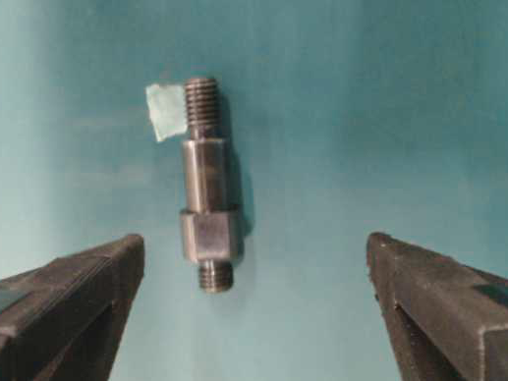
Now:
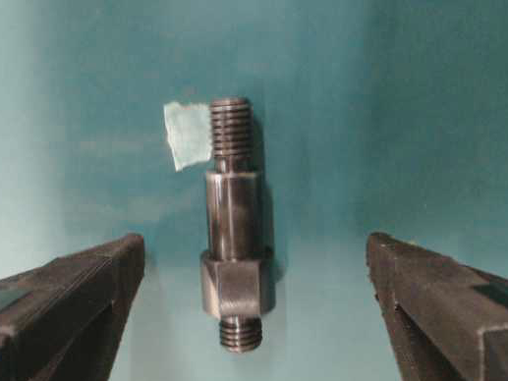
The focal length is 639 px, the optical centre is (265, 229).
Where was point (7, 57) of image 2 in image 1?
[15, 50]
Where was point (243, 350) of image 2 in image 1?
[218, 290]
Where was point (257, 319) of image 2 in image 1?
[229, 263]
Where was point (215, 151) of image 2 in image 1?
[189, 122]
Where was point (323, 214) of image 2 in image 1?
[281, 175]
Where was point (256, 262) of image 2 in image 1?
[225, 214]
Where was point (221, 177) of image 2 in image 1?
[194, 143]
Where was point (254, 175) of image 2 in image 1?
[222, 141]
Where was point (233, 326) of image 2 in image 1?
[209, 269]
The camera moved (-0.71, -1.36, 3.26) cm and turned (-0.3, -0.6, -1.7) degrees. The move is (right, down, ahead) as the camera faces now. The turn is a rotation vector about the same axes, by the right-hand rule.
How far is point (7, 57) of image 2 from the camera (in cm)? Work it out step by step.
Same point in image 1: (15, 50)
Lens distortion: small
With the camera's turn undone = (15, 50) rotated by (0.3, 0.6, 1.7) degrees = (28, 40)
Disparity in x = 28 - 7 = 21 px
Pixels from centre = 28 - 265 = -237 px
Depth = (focal length × move right - pixels from centre × move ahead) / disparity = (639 × (-0.71) - (-237) × 3.26) / 21 = (-453.69 - (-772.62)) / 21 = 318.93 / 21 = 15.2 cm
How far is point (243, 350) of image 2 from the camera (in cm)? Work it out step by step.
Same point in image 1: (218, 290)
Lens distortion: small
With the camera's turn undone = (218, 290) rotated by (0.3, 0.6, 1.7) degrees = (223, 285)
Disparity in y = 285 - 350 = -65 px
Pixels from centre = 285 - 229 = 56 px
Depth = (focal length × move down - pixels from centre × move ahead) / disparity = (639 × (-1.36) - 56 × 3.26) / (-65) = (-869.04 - 182.56) / (-65) = -1051.6 / (-65) = 16.2 cm
